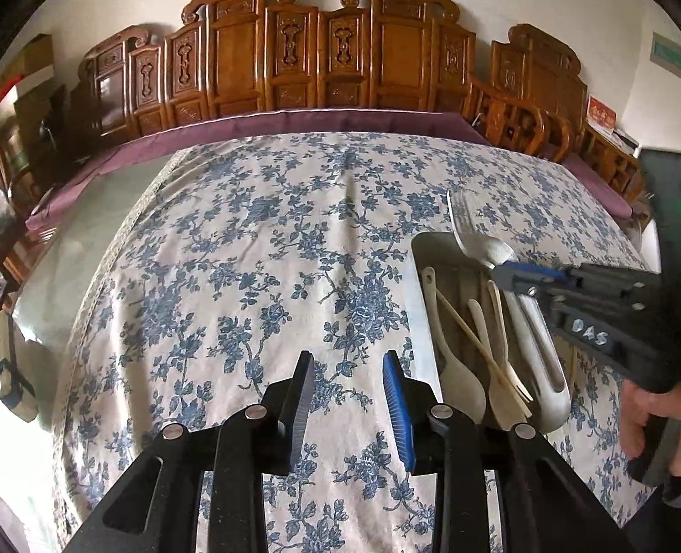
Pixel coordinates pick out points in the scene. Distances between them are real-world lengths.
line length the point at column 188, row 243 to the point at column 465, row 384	36 centimetres.
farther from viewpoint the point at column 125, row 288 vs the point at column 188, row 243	The point at column 188, row 243.
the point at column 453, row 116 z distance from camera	103 centimetres.
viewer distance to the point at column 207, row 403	21 centimetres.
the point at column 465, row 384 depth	20 centimetres.
